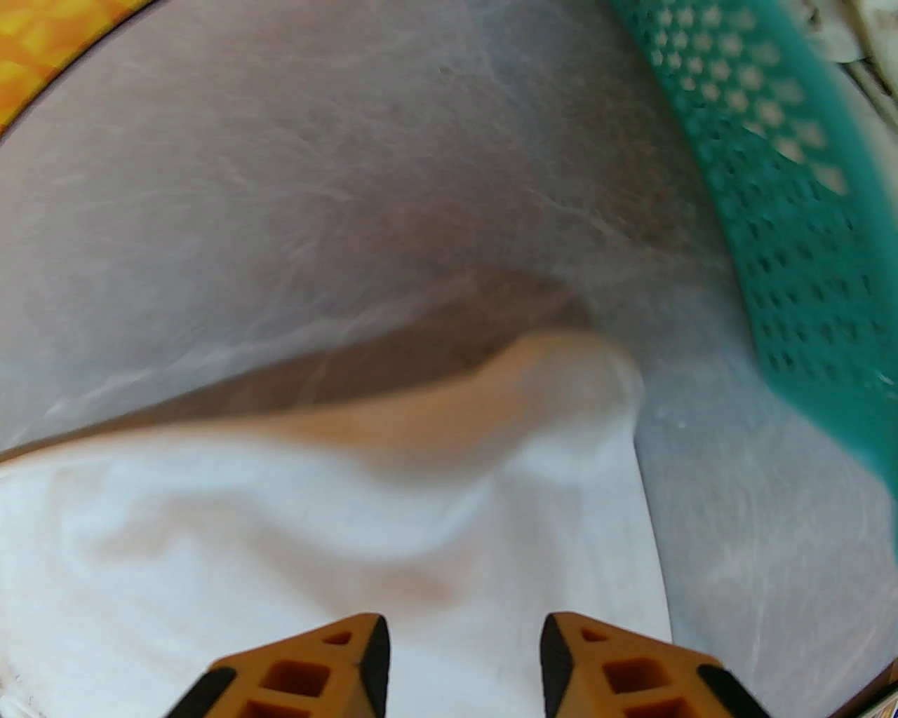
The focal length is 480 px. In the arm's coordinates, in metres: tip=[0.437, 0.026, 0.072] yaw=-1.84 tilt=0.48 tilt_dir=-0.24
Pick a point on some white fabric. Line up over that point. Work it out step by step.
White fabric: pixel (472, 507)
Spot straight below the gripper: (464, 531)
Error right in the picture ~ 0.003 m
Error up in the picture ~ 0.009 m
Picture right, in the arm's axes = (cos(yaw), sin(yaw)) = (cos(-1.84), sin(-1.84)) = (-0.266, -0.964)
Picture up, in the arm's axes = (-sin(yaw), cos(yaw)) = (0.964, -0.266)
Move = error right * picture right + error up * picture up = 0.003 * (-0.266, -0.964) + 0.009 * (0.964, -0.266) = (0.008, -0.005) m
New position = tip + move = (0.437, 0.026) + (0.008, -0.005) = (0.445, 0.021) m
Length of the move = sqrt(0.008**2 + (-0.005)**2) = 0.009 m
Lined up to begin with (within 0.02 m)? 0.009 < 0.02, so yes
